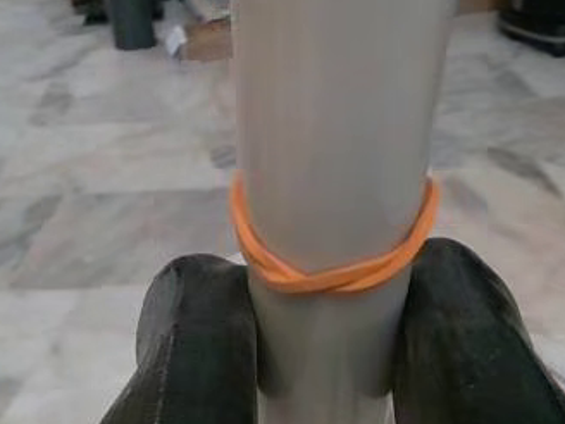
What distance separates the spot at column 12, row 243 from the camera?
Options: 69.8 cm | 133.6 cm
133.6 cm

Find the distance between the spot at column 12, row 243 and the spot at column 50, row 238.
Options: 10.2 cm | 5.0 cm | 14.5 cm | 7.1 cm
7.1 cm

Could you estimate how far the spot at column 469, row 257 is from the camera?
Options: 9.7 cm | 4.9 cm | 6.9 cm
9.7 cm

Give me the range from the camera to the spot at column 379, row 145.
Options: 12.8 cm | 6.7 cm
6.7 cm

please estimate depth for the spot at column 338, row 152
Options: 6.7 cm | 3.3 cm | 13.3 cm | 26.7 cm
6.7 cm

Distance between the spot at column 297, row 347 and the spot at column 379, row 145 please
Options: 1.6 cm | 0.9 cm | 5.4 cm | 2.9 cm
2.9 cm

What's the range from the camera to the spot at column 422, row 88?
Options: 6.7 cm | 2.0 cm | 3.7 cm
6.7 cm

